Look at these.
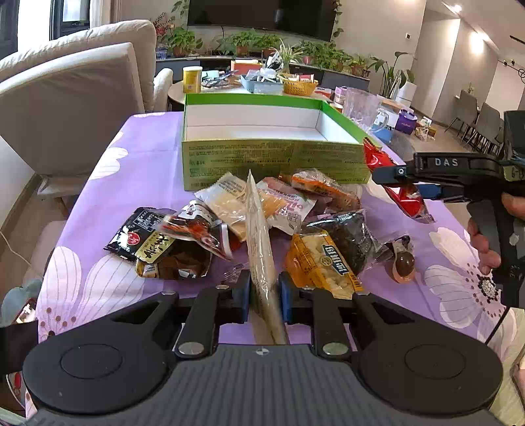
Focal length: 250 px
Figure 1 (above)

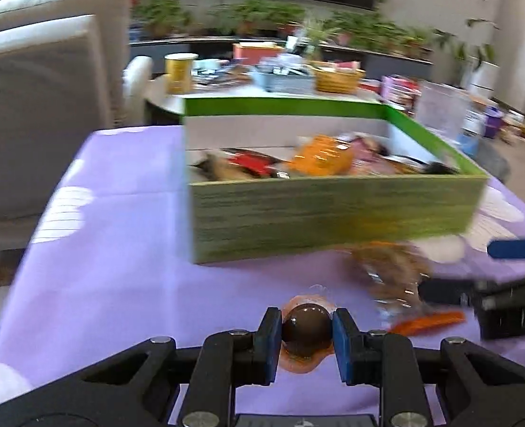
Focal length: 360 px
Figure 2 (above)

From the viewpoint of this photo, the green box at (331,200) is 25.6 centimetres away.
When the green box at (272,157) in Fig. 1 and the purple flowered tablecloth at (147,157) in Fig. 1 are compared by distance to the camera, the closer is the green box.
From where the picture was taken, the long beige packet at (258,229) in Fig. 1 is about 15.1 centimetres away.
